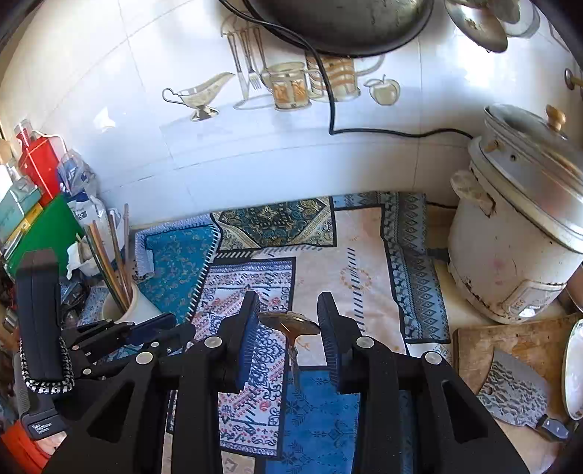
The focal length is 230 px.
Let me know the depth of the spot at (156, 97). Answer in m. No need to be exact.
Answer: 0.29 m
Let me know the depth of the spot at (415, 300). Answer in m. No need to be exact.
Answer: 0.31 m
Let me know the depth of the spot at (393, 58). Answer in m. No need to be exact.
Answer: 0.22 m
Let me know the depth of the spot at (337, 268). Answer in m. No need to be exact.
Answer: 0.37 m
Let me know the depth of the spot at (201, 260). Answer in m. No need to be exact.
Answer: 0.45 m
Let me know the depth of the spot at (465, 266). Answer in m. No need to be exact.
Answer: 0.26 m
